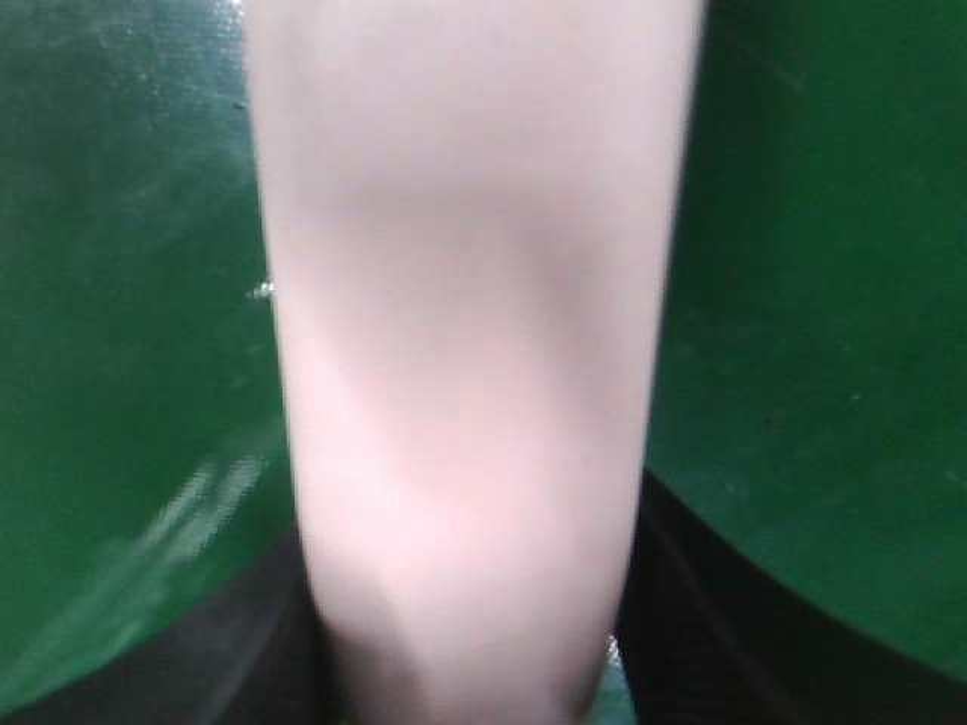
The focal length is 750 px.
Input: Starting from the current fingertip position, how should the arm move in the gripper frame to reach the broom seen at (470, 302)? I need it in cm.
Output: Left 0.2 centimeters, up 4.7 centimeters, back 2.9 centimeters.
